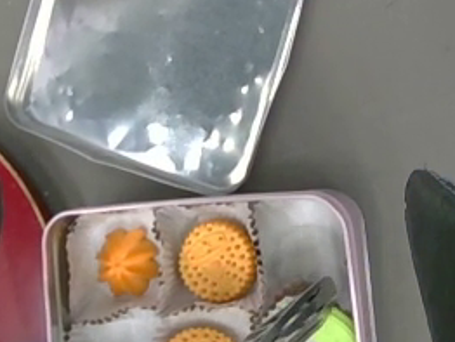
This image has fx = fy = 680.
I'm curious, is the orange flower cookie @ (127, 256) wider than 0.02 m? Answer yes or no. Yes
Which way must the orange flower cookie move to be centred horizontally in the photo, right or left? Right
